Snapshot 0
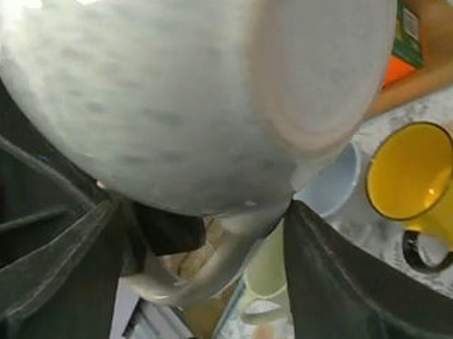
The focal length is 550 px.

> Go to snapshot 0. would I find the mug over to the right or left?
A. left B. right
B
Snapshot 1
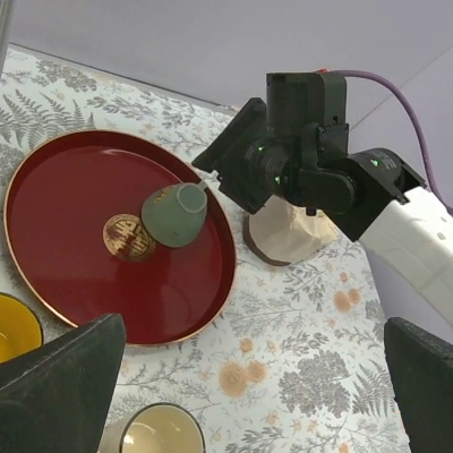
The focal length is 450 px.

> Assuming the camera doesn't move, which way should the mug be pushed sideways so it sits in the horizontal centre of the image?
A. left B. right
B
